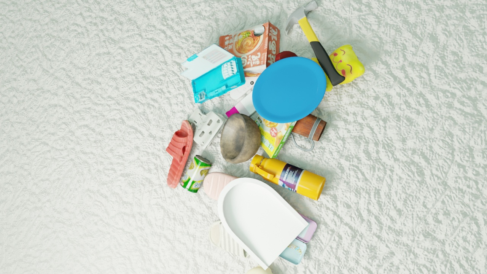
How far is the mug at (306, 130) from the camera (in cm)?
108.7
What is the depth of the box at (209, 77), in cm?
116.8
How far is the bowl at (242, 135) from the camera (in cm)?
112.9
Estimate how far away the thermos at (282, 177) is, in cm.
109.0
